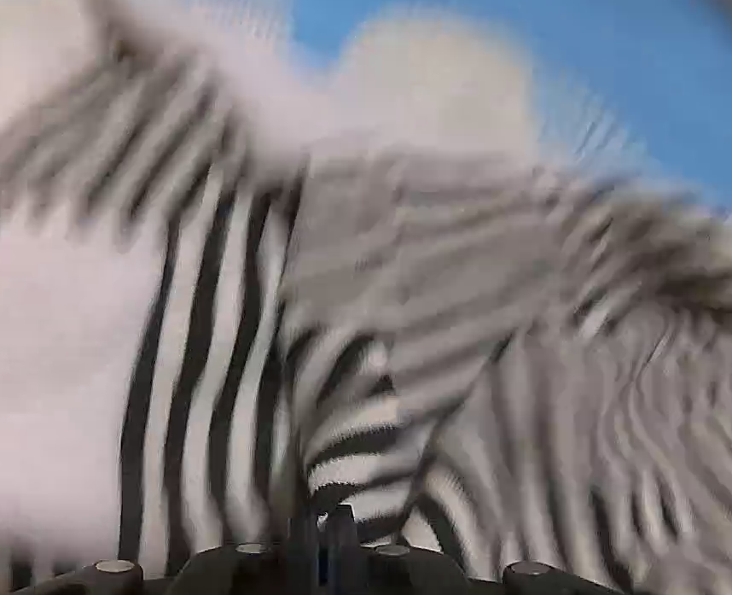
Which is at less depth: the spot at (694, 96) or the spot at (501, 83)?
The spot at (501, 83)
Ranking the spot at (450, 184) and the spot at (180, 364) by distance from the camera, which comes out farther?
The spot at (450, 184)
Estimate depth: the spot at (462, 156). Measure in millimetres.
Around 313 millimetres
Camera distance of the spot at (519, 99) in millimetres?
Around 368 millimetres
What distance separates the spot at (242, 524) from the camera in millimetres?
Around 194 millimetres
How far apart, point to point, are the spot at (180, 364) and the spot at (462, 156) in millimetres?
Around 179 millimetres
